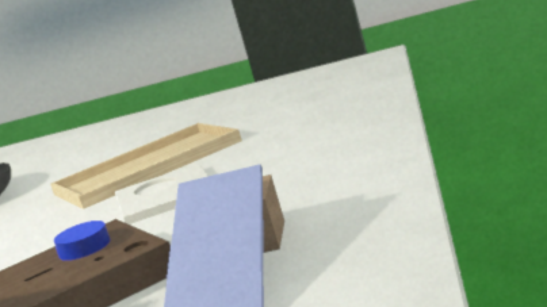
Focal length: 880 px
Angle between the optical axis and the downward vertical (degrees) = 74
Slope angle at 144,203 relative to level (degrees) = 2
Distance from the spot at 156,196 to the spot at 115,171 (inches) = 6.5
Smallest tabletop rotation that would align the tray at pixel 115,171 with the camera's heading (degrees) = 62
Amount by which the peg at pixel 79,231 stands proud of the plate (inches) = 0.5
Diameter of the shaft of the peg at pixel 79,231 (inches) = 1.6
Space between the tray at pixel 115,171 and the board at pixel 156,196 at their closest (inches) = 0.6
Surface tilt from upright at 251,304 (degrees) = 70
